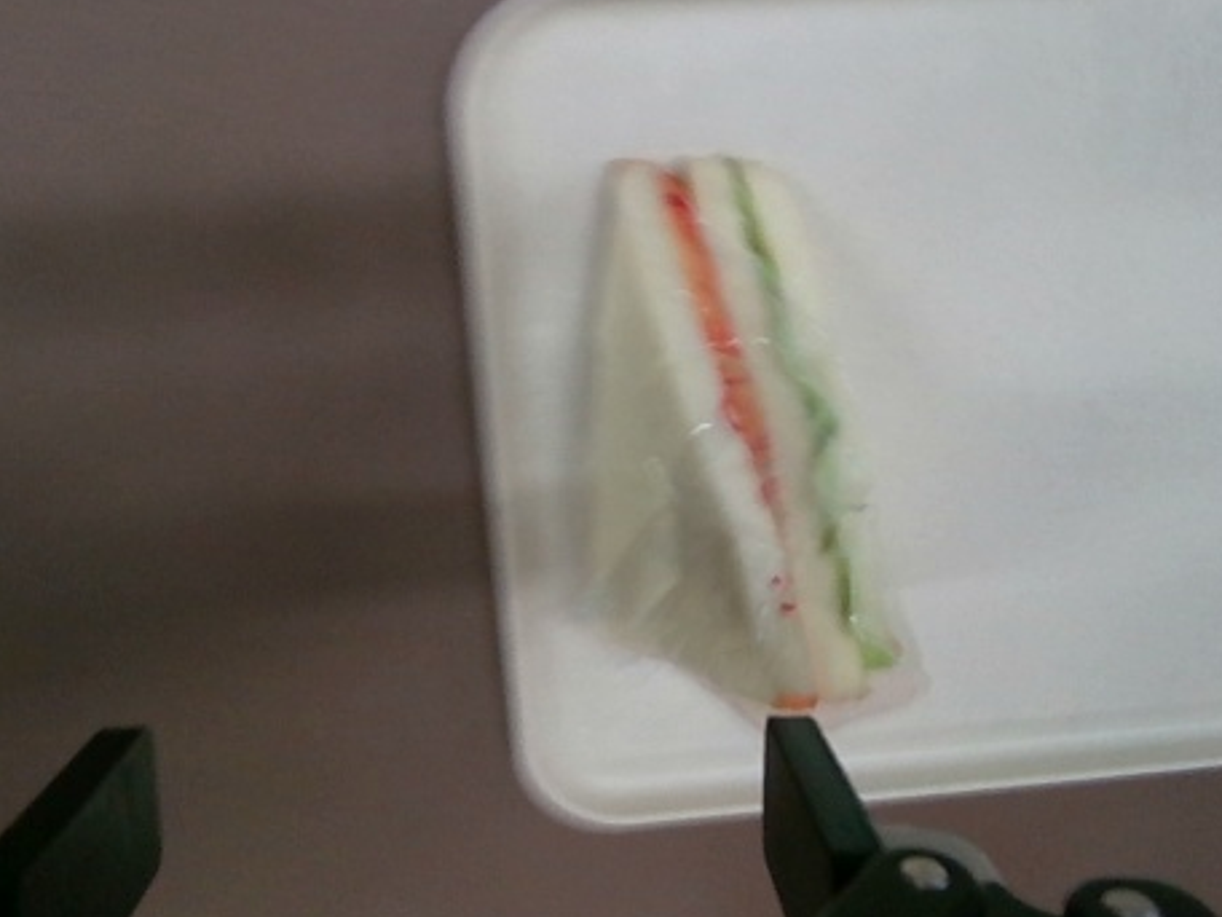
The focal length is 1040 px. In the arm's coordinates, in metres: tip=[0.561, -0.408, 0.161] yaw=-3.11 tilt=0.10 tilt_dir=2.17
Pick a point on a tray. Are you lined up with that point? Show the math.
Tray: pixel (1132, 189)
Where the gripper would land: (527, 428)
Gap right in the image ~ 0.182 m
Gap up in the image ~ 0.071 m
Image right, in the arm's axes = (cos(yaw), sin(yaw)) = (cos(-3.11), sin(-3.11)) = (-1.000, -0.032)
Image up, in the arm's axes = (-sin(yaw), cos(yaw)) = (0.032, -1.000)
Move = gap right * image right + gap up * image up = 0.182 * (-1.000, -0.032) + 0.071 * (0.032, -1.000) = (-0.180, -0.077) m
New position = tip + move = (0.561, -0.408) + (-0.180, -0.077) = (0.381, -0.485) m
Distance to move = sqrt((-0.180)**2 + (-0.077)**2) = 0.196 m
Lined up (within 0.02 m)? 0.196 >= 0.02, so no
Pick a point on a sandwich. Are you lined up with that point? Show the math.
Sandwich: pixel (727, 534)
Where the gripper would land: (527, 428)
Gap right in the image ~ 0.060 m
Gap up in the image ~ -0.030 m
Image right, in the arm's axes = (cos(yaw), sin(yaw)) = (cos(-3.11), sin(-3.11)) = (-1.000, -0.032)
Image up, in the arm's axes = (-sin(yaw), cos(yaw)) = (0.032, -1.000)
Move = gap right * image right + gap up * image up = 0.060 * (-1.000, -0.032) + (-0.030) * (0.032, -1.000) = (-0.061, 0.028) m
New position = tip + move = (0.561, -0.408) + (-0.061, 0.028) = (0.500, -0.380) m
Distance to move = sqrt((-0.061)**2 + 0.028**2) = 0.067 m
Lined up (within 0.02 m)? 0.067 >= 0.02, so no
